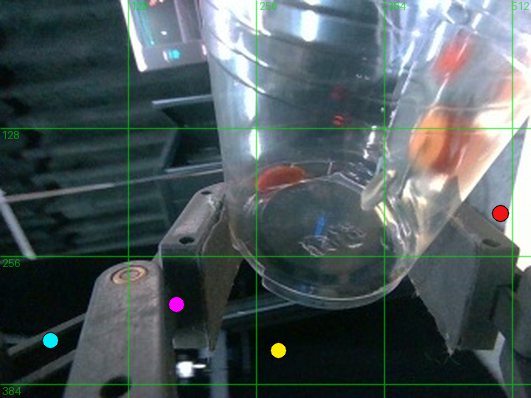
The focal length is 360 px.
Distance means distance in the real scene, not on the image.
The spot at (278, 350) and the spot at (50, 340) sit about 1.34 m from each other.
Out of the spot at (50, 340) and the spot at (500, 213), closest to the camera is the spot at (50, 340).
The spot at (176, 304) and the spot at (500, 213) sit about 0.39 m from each other.
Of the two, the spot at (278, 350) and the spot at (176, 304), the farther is the spot at (278, 350).
